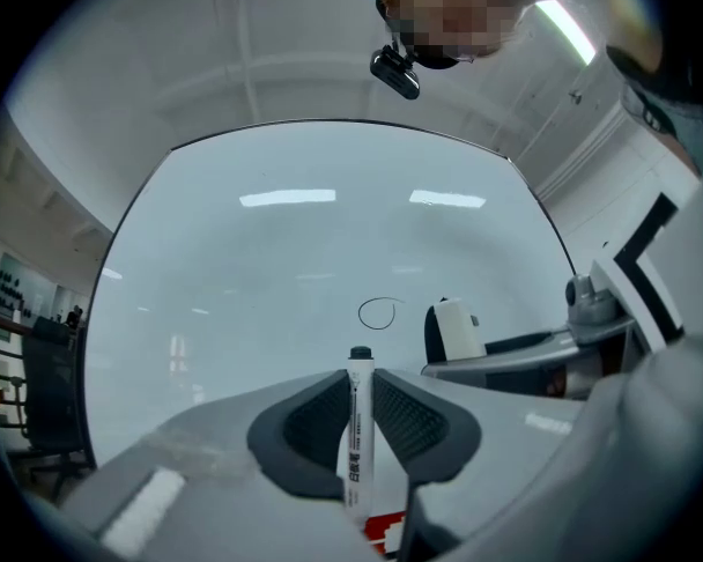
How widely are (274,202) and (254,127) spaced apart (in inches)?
11.03

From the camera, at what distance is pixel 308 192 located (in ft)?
0.778

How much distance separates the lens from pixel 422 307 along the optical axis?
0.658ft

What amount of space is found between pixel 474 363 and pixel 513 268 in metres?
0.283

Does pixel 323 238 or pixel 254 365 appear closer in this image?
pixel 254 365

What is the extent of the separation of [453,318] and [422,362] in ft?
0.349

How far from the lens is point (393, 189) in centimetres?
25.8

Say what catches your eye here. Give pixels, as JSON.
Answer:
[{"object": "white marker", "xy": [359, 437]}]

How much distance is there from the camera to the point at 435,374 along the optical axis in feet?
0.302

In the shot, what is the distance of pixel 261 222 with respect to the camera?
214mm

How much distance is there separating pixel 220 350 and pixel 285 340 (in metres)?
0.077

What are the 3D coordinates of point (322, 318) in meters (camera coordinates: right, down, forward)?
(-0.032, 0.041, 0.184)

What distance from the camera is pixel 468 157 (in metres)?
0.334

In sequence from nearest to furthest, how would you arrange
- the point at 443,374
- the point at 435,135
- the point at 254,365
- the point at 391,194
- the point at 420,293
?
the point at 443,374 → the point at 254,365 → the point at 420,293 → the point at 391,194 → the point at 435,135

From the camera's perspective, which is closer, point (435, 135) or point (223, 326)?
point (223, 326)

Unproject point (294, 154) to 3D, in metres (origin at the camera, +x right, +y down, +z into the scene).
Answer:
(-0.104, -0.229, 0.266)

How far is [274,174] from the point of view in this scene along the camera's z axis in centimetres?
24.5

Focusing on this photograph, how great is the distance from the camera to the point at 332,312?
0.615ft
